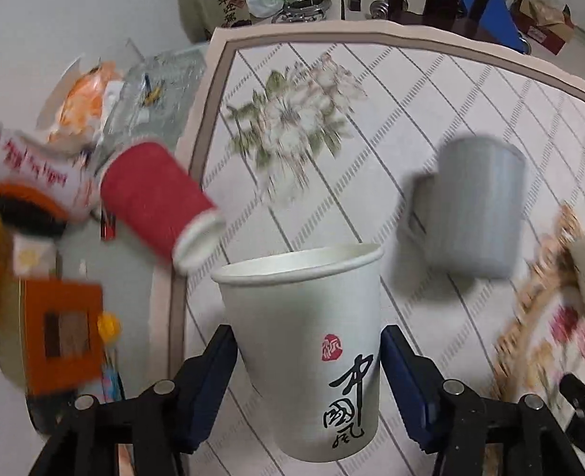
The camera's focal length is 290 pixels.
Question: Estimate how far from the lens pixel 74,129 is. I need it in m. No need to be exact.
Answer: 0.30 m

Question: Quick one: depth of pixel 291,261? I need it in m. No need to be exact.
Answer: 0.14 m

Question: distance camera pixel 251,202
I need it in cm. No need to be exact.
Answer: 28 cm

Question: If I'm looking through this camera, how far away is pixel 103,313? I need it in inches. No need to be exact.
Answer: 11 in

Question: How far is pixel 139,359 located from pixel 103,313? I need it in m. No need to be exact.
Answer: 0.07 m

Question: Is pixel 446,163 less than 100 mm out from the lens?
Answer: no

